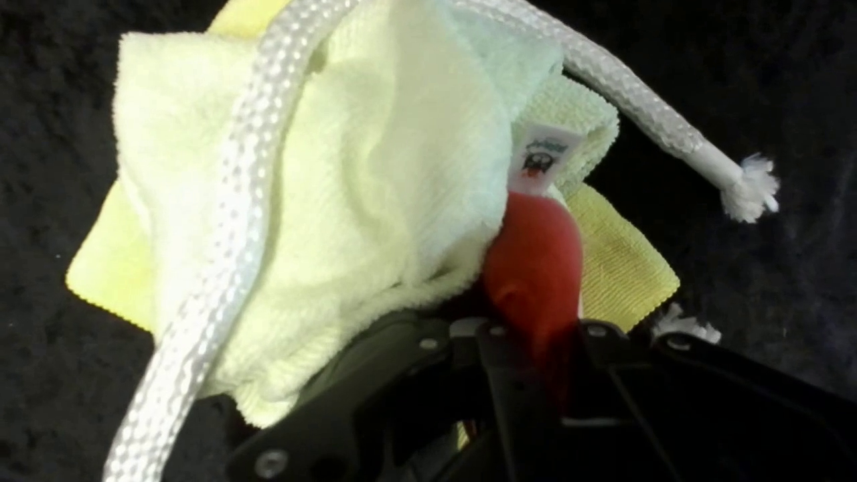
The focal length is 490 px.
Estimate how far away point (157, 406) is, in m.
0.141
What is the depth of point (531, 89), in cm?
15.0
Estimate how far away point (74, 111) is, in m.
0.202
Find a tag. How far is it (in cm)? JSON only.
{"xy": [549, 142], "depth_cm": 15.3}
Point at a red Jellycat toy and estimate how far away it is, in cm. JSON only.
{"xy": [533, 260], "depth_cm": 13.5}
